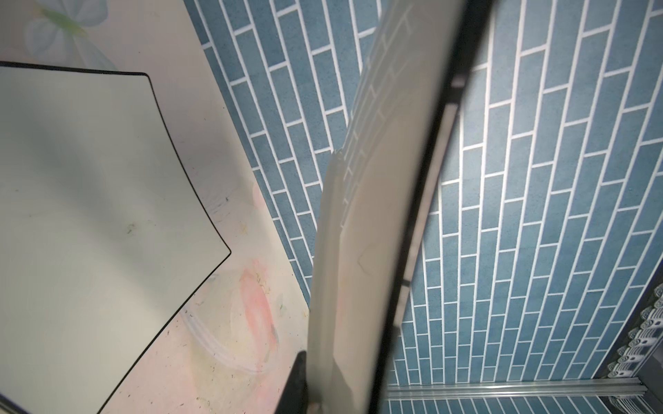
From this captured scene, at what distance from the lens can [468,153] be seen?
455 mm

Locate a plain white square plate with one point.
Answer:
[376, 215]

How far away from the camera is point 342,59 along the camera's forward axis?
40.4cm

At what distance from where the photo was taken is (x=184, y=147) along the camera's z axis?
318 millimetres

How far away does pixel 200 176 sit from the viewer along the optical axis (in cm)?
33.8

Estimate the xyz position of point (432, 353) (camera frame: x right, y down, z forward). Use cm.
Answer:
(36.7, 39.3, 77.1)

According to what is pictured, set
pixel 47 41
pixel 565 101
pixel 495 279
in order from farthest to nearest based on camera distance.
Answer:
pixel 495 279 > pixel 565 101 > pixel 47 41

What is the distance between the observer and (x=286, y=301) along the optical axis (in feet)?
1.79

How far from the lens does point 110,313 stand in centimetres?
20.2

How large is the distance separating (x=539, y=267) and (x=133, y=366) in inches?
30.75

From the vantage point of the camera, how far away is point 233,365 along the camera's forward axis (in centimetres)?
34.1

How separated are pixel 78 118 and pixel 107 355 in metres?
0.19

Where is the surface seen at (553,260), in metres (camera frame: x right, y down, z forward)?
(0.545, 0.074, 0.547)

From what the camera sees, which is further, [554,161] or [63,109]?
[554,161]

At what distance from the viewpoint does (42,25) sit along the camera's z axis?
7.58 inches

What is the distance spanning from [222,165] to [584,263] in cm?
81.5

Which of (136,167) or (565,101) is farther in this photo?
(565,101)

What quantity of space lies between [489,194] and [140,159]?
59.8cm
